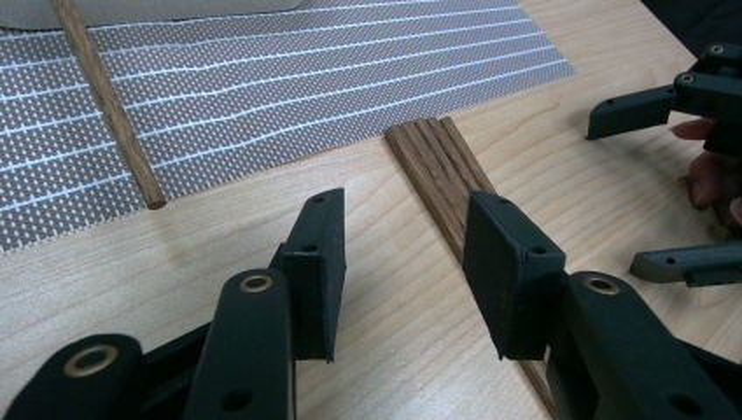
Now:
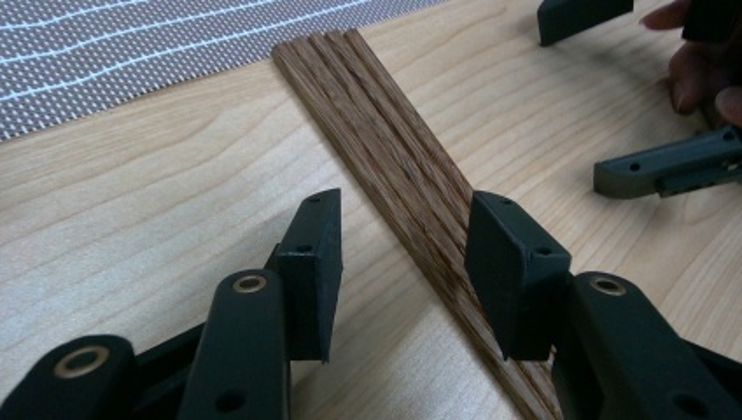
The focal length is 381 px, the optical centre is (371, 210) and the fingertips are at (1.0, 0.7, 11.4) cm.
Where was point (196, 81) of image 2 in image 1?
[328, 151]
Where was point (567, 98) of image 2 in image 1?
[608, 188]
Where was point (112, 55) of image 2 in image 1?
[267, 123]
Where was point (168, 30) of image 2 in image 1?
[307, 105]
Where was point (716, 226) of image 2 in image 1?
[726, 311]
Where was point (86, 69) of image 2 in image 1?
[248, 134]
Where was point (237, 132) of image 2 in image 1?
[359, 197]
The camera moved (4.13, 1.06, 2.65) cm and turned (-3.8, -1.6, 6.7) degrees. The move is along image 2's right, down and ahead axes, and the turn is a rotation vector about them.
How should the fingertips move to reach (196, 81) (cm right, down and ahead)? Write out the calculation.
Match in image 1: (328, 151)
Lens distortion: small
With the camera's turn undone = (328, 151) rotated by (3.8, 1.6, -6.7) degrees = (330, 130)
Parallax in x = 330 - 196 = 134 px
Pixels from centre = 330 - 371 = -41 px
Depth = (focal length · move right - pixels from centre · move ahead) / parallax = (381 · 4.13 - (-41) · 2.65) / 134 = (1573.53 - (-108.65)) / 134 = 1682.18 / 134 = 12.6 cm
Right of the camera = (x - centre x) · depth / focal length = (196 - 371) · 12.6 / 381 = -5.8 cm
Down from the camera = (y - centre y) · depth / focal length = (81 - 210) · 12.6 / 381 = -4.3 cm
From the fingertips = (right, down, depth) - fingertips = (-5.8, -4.3, 12.6) - (1.0, 0.7, 11.4) = (-6.8, -5.0, 1.2) cm
Between the fingers? no
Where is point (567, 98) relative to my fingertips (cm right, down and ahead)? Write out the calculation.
Match in image 1: (608, 188)
Lens distortion: small
With the camera's turn undone = (608, 188) rotated by (3.8, 1.6, -6.7) degrees = (619, 133)
Parallax in x = 619 - 567 = 52 px
Pixels from centre = 619 - 371 = 248 px
Depth = (focal length · move right - pixels from centre · move ahead) / parallax = (381 · 4.13 - 248 · 2.65) / 52 = (1573.53 - 657.2) / 52 = 916.33 / 52 = 17.6 cm
Right of the camera = (x - centre x) · depth / focal length = (567 - 371) · 17.6 / 381 = 9.1 cm
Down from the camera = (y - centre y) · depth / focal length = (98 - 210) · 17.6 / 381 = -5.2 cm
From the fingertips = (right, down, depth) - fingertips = (9.1, -5.2, 17.6) - (1.0, 0.7, 11.4) = (8.1, -5.9, 6.2) cm
Between the fingers? no
